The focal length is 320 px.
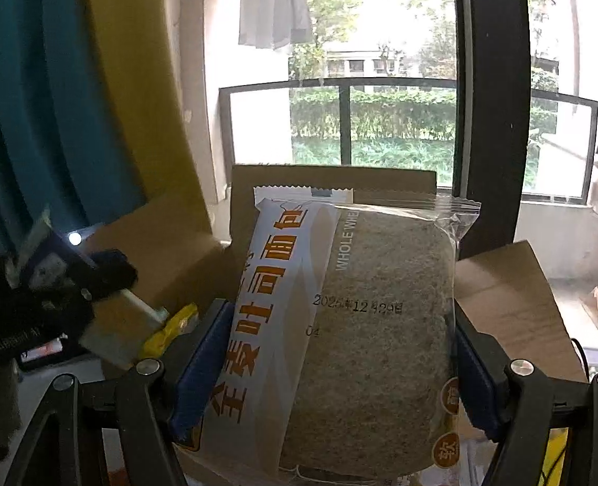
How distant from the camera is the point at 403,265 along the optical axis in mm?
101

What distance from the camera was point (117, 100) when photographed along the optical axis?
0.319 m

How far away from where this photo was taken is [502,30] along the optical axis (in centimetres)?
21.5

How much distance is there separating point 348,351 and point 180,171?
36.1cm

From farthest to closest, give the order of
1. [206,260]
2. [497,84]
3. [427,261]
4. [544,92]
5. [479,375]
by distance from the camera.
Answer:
[544,92]
[206,260]
[497,84]
[427,261]
[479,375]

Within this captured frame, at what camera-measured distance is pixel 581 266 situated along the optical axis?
1414mm

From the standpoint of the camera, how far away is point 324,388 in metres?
0.089

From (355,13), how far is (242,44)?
68.1cm

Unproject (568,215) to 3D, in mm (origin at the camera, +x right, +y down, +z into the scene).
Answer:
(1517, -123, 1368)

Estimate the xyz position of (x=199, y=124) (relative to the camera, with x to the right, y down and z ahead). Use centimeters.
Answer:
(-57.6, -65.5, 168.7)

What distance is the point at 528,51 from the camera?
0.701 feet

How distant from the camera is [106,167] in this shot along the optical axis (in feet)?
1.153

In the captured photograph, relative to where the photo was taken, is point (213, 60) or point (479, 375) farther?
point (213, 60)

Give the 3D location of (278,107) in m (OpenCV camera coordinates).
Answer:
(-0.131, -0.765, 1.739)

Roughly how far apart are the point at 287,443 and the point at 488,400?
0.058 m

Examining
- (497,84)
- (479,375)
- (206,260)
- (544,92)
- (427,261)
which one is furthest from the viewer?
(544,92)

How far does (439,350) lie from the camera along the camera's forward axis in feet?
0.288

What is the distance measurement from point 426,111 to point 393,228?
1656 millimetres

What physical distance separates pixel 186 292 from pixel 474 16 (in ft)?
1.436

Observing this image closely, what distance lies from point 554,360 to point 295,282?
176 mm

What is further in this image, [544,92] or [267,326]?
[544,92]

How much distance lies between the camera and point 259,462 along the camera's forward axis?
0.276 feet

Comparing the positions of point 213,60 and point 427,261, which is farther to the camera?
point 213,60
